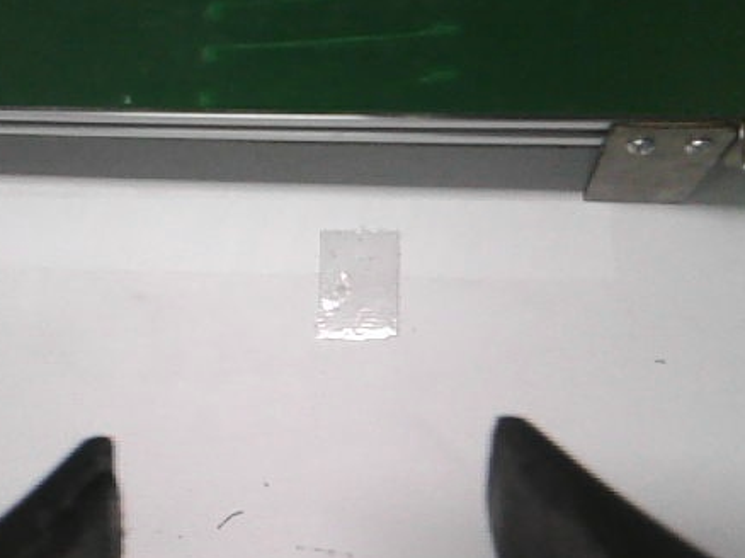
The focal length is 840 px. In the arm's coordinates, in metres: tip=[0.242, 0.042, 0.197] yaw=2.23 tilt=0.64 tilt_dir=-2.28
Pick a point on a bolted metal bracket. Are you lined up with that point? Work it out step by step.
Bolted metal bracket: pixel (650, 162)
Spot straight below the gripper: (392, 494)
Gap right in the image ≈ 0.086 m
Gap up in the image ≈ 0.098 m
Image right, in the arm's axes = (cos(yaw), sin(yaw)) = (cos(2.23), sin(2.23)) = (-0.612, 0.790)
Image up, in the arm's axes = (-sin(yaw), cos(yaw)) = (-0.790, -0.612)
Move = gap right × image right + gap up × image up = 0.086 × (-0.612, 0.790) + 0.098 × (-0.790, -0.612) = (-0.130, 0.008) m
Goal = tip + move = (0.242, 0.042) + (-0.130, 0.008) = (0.112, 0.050) m
Distance to move = √((-0.130)² + 0.008²) = 0.130 m
Lined up (within 0.02 m)? 0.130 ≥ 0.02, so no
